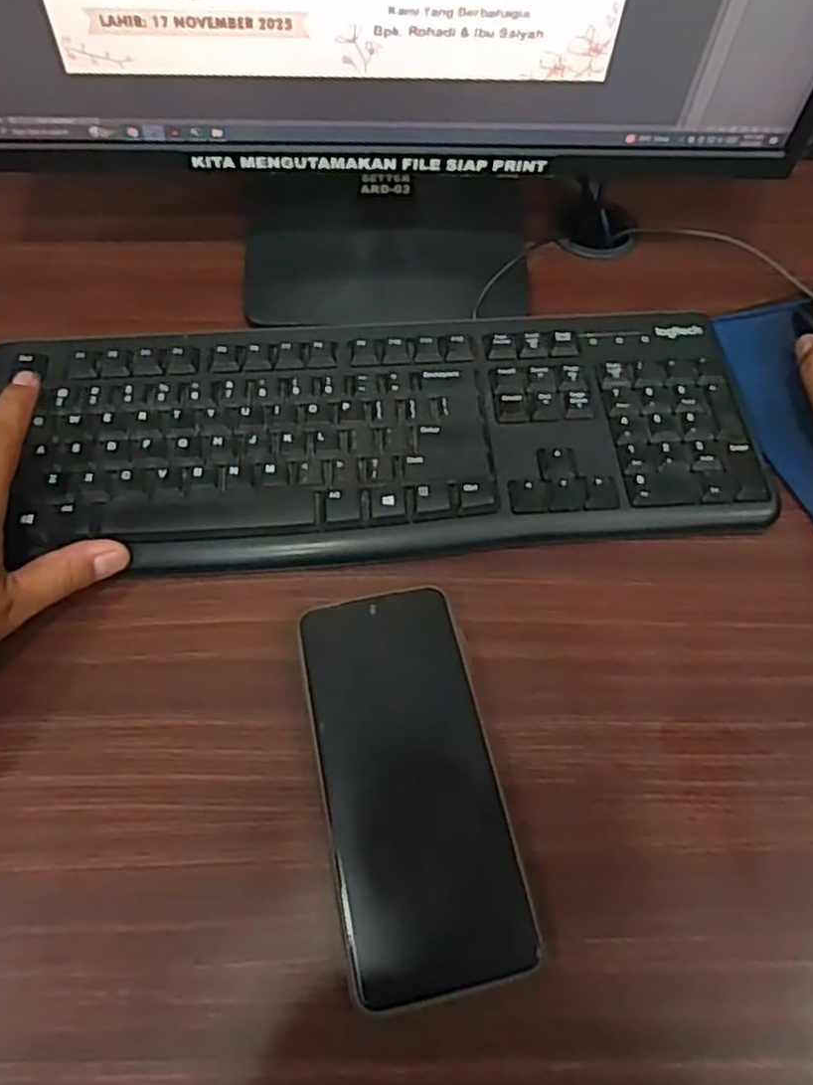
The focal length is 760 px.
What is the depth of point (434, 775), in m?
0.329
